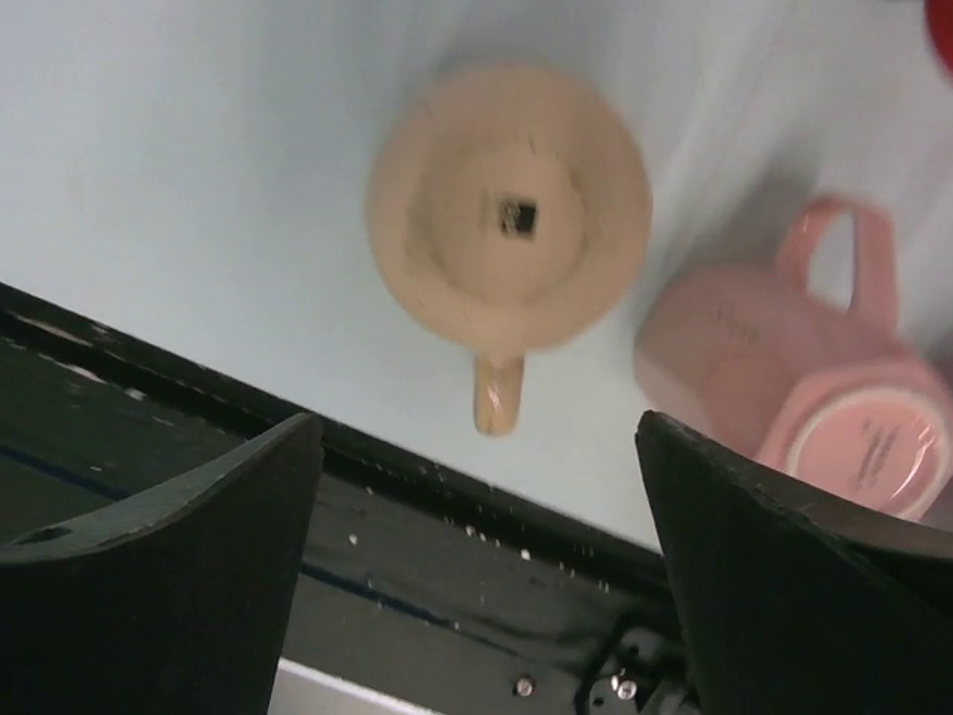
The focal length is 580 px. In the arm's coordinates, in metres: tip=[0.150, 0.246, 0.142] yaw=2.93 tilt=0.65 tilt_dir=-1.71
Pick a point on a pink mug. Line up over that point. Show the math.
Pink mug: pixel (789, 373)
Spot straight below the gripper: (492, 358)
Gap right in the image ≈ 0.090 m
Gap up in the image ≈ 0.007 m (measured parallel to the ground, though from here the point appears below the landing spot)
Image right, in the arm's axes = (cos(yaw), sin(yaw)) = (cos(2.93), sin(2.93)) = (-0.978, 0.210)
Image up, in the arm's axes = (-sin(yaw), cos(yaw)) = (-0.210, -0.978)
Move = gap right * image right + gap up * image up = 0.090 * (-0.978, 0.210) + 0.007 * (-0.210, -0.978) = (-0.089, 0.012) m
Target = tip + move = (0.150, 0.246) + (-0.089, 0.012) = (0.061, 0.258) m
Distance to move = sqrt((-0.089)^2 + 0.012^2) = 0.090 m
Lined up before the move (within 0.02 m)? 0.090 >= 0.02, so no
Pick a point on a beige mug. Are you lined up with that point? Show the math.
Beige mug: pixel (510, 201)
Spot straight below the gripper: (492, 358)
Gap right in the image ≈ 0.007 m
Gap up in the image ≈ 0.057 m
Image right, in the arm's axes = (cos(yaw), sin(yaw)) = (cos(2.93), sin(2.93)) = (-0.978, 0.210)
Image up, in the arm's axes = (-sin(yaw), cos(yaw)) = (-0.210, -0.978)
Move = gap right * image right + gap up * image up = 0.007 * (-0.978, 0.210) + 0.057 * (-0.210, -0.978) = (-0.019, -0.054) m
Target = tip + move = (0.150, 0.246) + (-0.019, -0.054) = (0.131, 0.192) m
Distance to move = sqrt((-0.019)^2 + (-0.054)^2) = 0.057 m
Lined up (within 0.02 m)? 0.057 >= 0.02, so no
